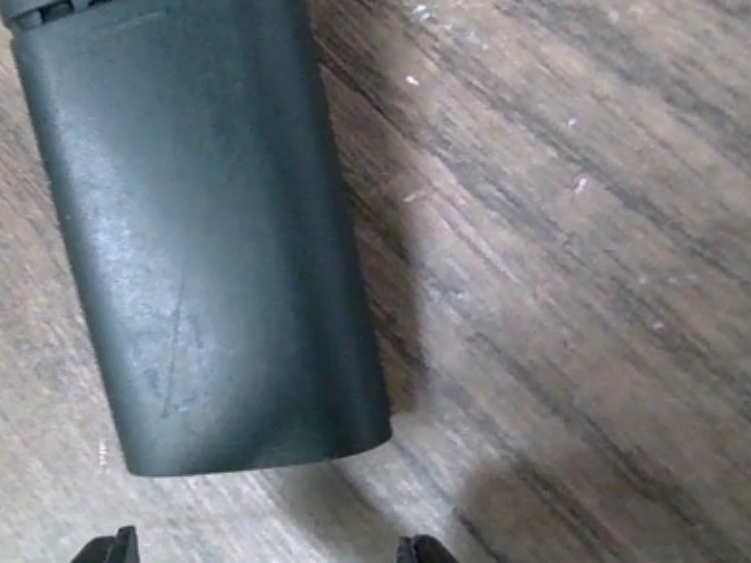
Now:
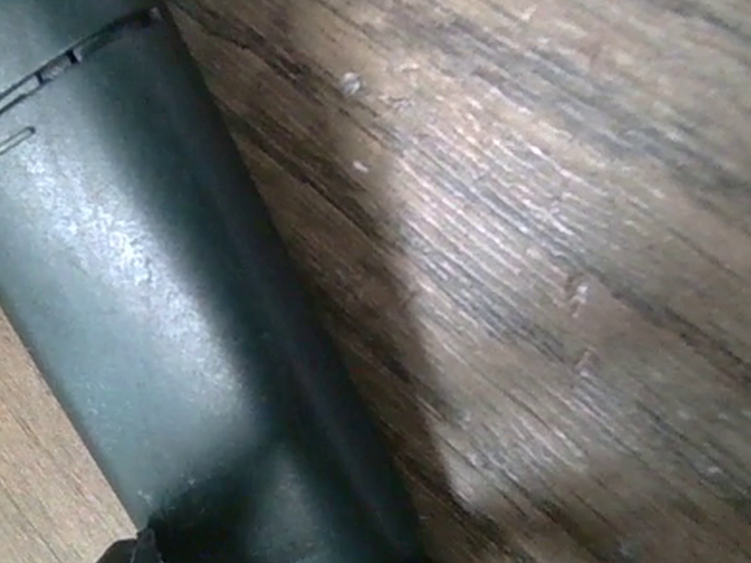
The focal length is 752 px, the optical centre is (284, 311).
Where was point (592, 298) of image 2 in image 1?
[588, 190]
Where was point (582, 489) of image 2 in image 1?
[550, 350]
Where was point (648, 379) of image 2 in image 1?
[620, 254]
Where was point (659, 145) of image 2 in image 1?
[658, 78]
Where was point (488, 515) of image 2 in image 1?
[460, 384]
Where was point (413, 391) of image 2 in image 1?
[414, 273]
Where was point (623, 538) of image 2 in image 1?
[577, 391]
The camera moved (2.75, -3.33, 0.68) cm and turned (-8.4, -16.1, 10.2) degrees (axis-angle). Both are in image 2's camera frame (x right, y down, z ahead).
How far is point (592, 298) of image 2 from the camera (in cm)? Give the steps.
Same point in image 1: (588, 190)
Lens distortion: small
With the camera's turn undone = (588, 190) rotated by (8.4, 16.1, -10.2) degrees = (849, -46)
Shift in y = -46 - 298 = -344 px
Pixels from centre = -46 - 311 = -357 px
Depth = (focal length × move down - pixels from centre × move ahead) / shift = (752 × (-3.33) - (-357) × 0.68) / (-344) = (-2504.16 - (-242.76)) / (-344) = -2261.4 / (-344) = 6.6 cm
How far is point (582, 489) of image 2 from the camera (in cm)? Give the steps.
Same point in image 1: (550, 350)
Lens distortion: small
With the camera's turn undone = (550, 350) rotated by (8.4, 16.1, -10.2) degrees = (818, 160)
Shift in y = 160 - 489 = -329 px
Pixels from centre = 160 - 311 = -151 px
Depth = (focal length × move down - pixels from centre × move ahead) / shift = (752 × (-3.33) - (-151) × 0.68) / (-329) = (-2504.16 - (-102.68)) / (-329) = -2401.48 / (-329) = 7.3 cm
